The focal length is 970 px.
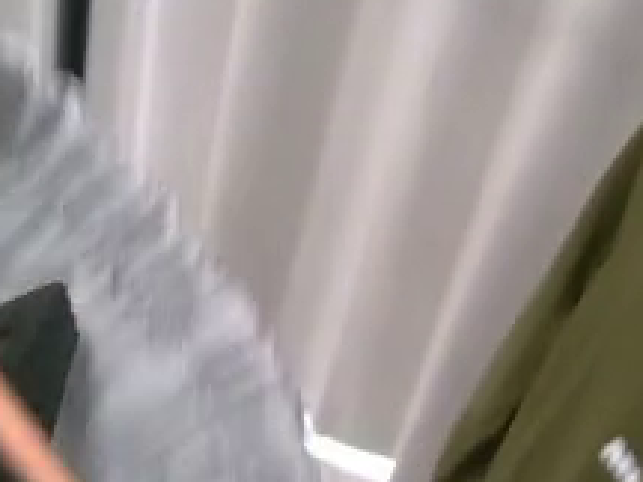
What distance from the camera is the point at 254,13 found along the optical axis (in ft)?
4.25

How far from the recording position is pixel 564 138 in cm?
111.4

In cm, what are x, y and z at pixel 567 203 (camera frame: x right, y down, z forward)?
(28.9, -4.4, 113.5)

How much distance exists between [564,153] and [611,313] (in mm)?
578

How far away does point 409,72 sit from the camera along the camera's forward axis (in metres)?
1.22

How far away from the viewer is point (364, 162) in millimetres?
1318

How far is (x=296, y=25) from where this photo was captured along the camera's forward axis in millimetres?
1290

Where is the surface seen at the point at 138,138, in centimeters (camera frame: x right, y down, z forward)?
(-28.2, -15.7, 152.8)

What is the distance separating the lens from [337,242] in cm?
140.3

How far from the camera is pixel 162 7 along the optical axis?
1419mm

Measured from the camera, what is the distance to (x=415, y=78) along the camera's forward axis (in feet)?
4.00

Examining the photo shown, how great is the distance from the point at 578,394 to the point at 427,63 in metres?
0.69

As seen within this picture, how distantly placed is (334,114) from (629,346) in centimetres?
82.8

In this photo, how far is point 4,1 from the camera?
5.154ft

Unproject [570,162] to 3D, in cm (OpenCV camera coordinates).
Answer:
(28.8, -9.1, 112.0)
